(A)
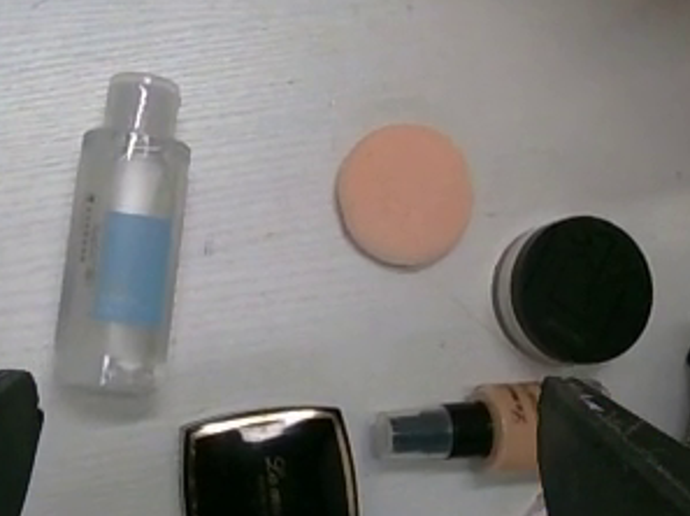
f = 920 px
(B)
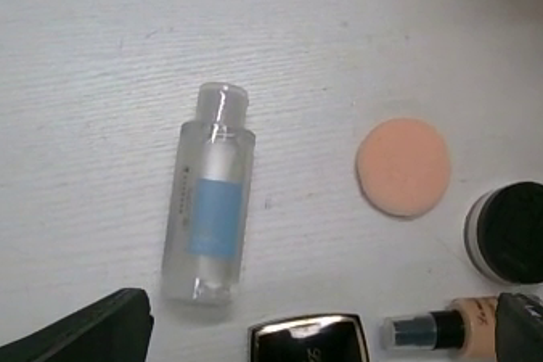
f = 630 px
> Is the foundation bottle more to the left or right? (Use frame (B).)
right
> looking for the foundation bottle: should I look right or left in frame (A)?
right
